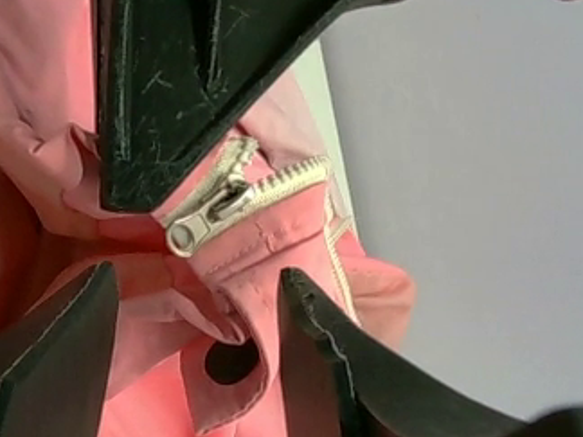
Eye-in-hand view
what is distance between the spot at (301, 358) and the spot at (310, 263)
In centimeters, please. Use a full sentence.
distance from the spot at (301, 358) to the spot at (310, 263) is roughly 8.1 centimeters
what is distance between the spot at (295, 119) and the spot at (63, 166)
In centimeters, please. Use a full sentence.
distance from the spot at (295, 119) to the spot at (63, 166) is roughly 35.9 centimeters
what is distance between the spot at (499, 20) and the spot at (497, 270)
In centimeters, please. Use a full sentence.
distance from the spot at (499, 20) to the spot at (497, 270) is roughly 25.4 centimeters
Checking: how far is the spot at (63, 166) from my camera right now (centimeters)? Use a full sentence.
The z-distance from the camera to the spot at (63, 166) is 16.1 centimeters.
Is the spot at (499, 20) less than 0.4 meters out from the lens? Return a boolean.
false
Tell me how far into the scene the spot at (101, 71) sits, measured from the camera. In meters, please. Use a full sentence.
The camera sees the spot at (101, 71) at a depth of 0.162 meters.
